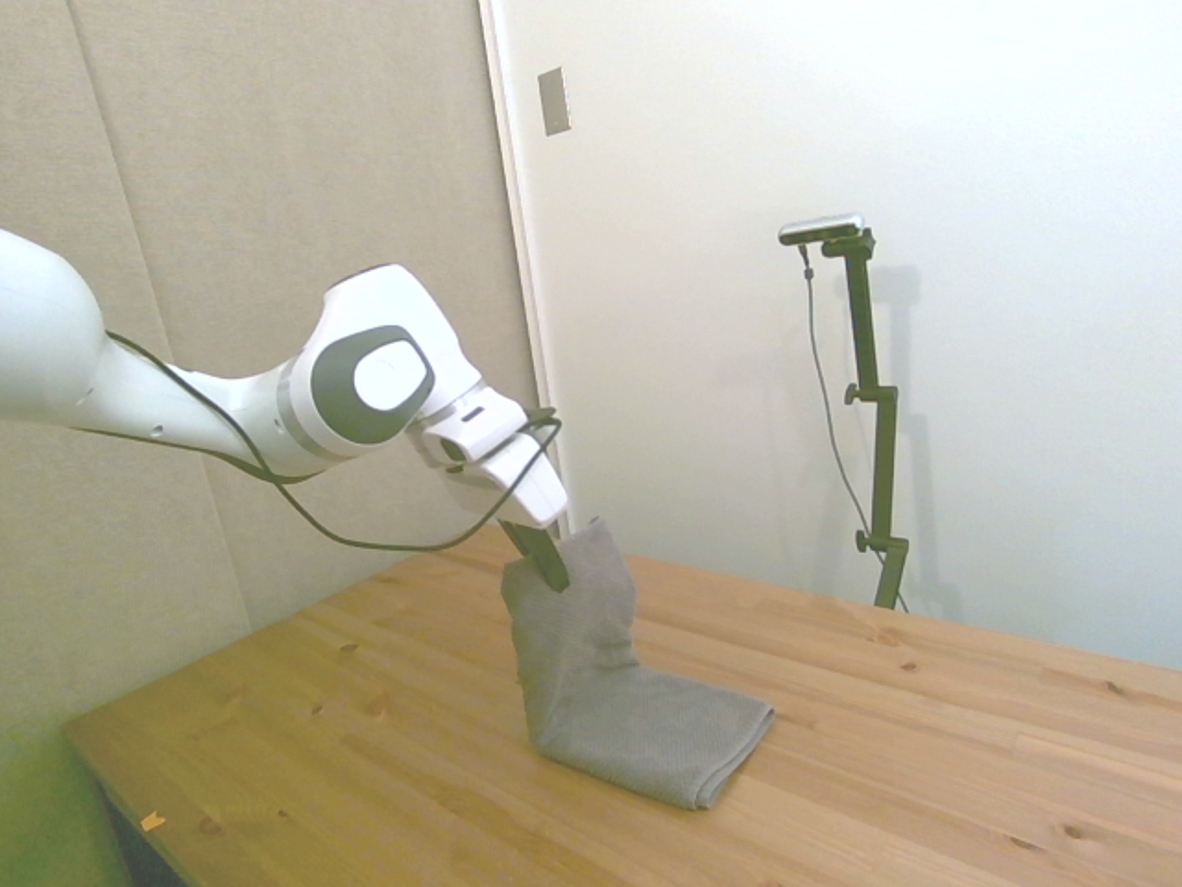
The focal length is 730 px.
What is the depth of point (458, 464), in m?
0.67
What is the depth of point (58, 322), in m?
0.41
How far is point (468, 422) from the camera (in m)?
0.62
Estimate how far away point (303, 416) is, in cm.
55.0
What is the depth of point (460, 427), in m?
0.62
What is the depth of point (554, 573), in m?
0.73
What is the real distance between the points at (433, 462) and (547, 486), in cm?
11.5
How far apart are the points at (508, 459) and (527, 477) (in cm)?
2.2
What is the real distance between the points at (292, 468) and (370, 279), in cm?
16.9
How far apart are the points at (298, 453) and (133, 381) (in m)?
0.12
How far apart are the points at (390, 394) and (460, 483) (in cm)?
18.4
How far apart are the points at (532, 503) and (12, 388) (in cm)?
35.1
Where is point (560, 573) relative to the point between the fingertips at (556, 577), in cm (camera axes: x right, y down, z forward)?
0.4, -0.5, -0.7
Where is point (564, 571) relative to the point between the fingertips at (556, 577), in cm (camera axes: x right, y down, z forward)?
0.8, -0.6, -0.5
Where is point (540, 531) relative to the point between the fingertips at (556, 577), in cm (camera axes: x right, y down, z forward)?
-1.5, -5.0, -3.1
